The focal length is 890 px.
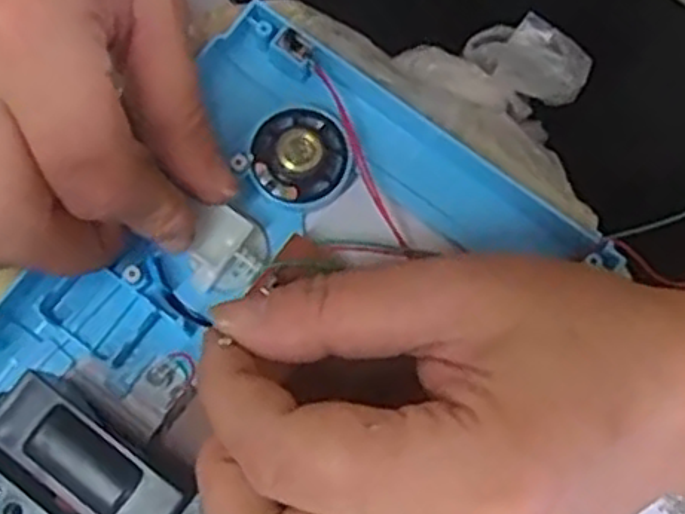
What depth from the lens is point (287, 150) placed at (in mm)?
259

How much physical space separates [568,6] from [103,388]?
8.71 inches

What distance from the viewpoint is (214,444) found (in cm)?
20.4

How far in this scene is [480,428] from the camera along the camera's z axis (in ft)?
0.589

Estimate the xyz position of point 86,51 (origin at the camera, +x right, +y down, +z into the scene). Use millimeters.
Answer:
(-57, -46, 194)

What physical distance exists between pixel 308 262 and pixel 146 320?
0.050 meters

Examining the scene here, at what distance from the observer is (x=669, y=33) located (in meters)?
0.338

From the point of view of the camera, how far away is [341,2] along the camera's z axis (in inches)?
14.19

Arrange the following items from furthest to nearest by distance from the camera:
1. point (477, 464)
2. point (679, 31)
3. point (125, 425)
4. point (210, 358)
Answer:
point (679, 31) > point (125, 425) > point (210, 358) > point (477, 464)

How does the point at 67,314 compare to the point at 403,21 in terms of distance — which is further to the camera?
the point at 403,21

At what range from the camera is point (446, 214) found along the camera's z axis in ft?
0.873

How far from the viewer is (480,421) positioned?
0.181m

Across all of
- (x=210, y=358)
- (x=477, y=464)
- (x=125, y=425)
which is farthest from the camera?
(x=125, y=425)

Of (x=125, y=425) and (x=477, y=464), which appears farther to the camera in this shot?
(x=125, y=425)

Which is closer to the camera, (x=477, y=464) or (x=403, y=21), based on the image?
(x=477, y=464)

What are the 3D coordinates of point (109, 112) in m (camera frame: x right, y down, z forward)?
(-0.053, -0.033, 0.199)

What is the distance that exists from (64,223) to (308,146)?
0.078 meters

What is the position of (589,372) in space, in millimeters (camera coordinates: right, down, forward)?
(52, 24, 194)

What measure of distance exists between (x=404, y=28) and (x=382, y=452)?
22.7cm

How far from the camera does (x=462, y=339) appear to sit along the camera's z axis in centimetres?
19.9

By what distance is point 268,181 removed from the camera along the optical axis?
26.0 cm

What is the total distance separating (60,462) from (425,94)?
0.147 metres
